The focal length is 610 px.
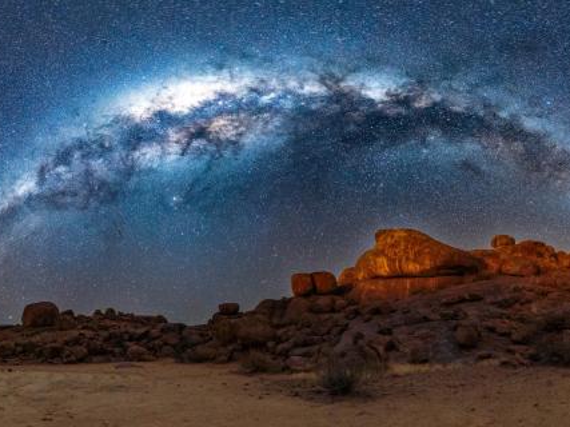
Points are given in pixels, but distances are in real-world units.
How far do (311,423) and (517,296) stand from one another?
44.5 ft

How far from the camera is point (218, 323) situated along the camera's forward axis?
25443 millimetres

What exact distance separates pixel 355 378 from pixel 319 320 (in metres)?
10.5

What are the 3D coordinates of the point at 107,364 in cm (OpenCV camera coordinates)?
(-611, 525, 2138)

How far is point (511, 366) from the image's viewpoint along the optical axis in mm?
15724

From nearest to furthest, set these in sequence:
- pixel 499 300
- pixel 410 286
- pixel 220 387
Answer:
pixel 220 387
pixel 499 300
pixel 410 286

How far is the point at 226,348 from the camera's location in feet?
73.4

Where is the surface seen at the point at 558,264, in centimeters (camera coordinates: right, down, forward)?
(1303, 246, 2802)

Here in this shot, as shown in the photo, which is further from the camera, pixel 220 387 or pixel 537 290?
pixel 537 290

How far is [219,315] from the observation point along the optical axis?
2877 centimetres

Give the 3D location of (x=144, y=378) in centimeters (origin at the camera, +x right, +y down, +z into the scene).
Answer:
(-389, 461, 1719)

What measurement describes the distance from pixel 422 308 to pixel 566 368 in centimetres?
768

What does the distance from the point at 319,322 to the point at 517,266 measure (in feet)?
30.8

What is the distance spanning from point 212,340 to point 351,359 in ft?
33.9

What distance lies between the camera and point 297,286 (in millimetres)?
28133

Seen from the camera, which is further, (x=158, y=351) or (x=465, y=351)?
(x=158, y=351)

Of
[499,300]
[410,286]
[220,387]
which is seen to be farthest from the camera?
[410,286]

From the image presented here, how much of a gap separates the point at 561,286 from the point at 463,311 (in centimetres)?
514

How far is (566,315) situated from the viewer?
17.6m

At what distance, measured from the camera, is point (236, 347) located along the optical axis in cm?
2234

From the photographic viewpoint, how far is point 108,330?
26338 mm

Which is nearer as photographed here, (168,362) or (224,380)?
(224,380)

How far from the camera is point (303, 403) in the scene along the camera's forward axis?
41.7 ft
